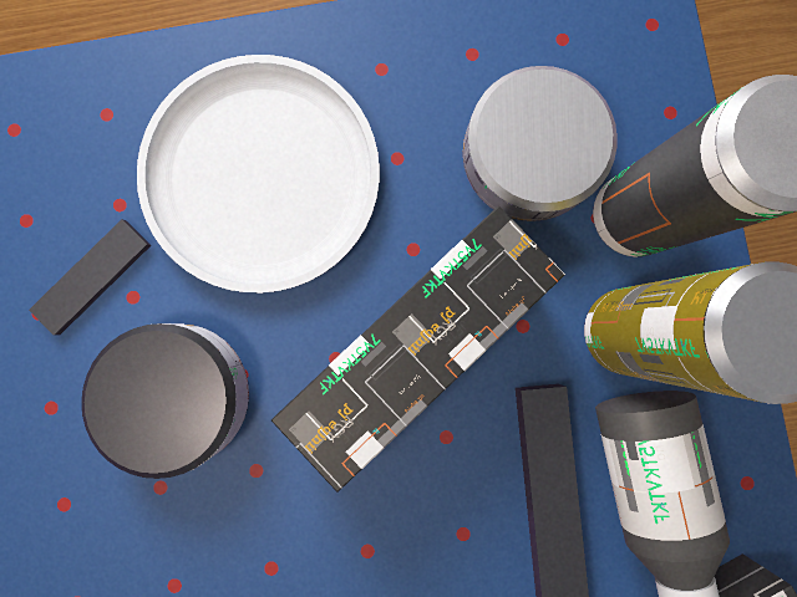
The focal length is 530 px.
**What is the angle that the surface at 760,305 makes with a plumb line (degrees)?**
90°

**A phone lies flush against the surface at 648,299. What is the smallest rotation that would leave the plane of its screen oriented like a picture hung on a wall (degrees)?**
0°

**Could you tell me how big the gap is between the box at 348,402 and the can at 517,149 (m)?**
0.014 meters

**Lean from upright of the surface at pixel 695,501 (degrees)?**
83°

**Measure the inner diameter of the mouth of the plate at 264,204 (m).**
0.136 meters

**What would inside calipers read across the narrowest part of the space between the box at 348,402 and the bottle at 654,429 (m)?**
0.073 meters

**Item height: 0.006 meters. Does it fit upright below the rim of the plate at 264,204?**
Yes

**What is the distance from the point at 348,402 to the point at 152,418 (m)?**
0.113 meters

